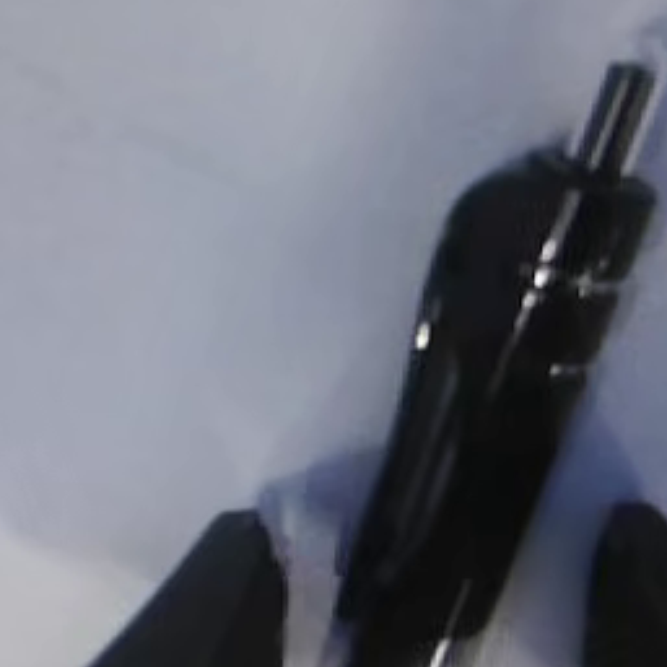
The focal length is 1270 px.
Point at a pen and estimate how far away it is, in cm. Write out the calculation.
Pixel: (538, 247)
Edges: (377, 479), (523, 533)
Size in the image = √((523 − 377)² + (533 − 479)²) = 156 px
Real size ≈ 1.3 cm
Depth = focal length × real size / size in the image = 1270 × 1.3 / 156 = 10.6 cm
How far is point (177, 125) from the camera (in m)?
0.109
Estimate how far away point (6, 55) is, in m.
0.109
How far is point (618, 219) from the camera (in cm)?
9.9
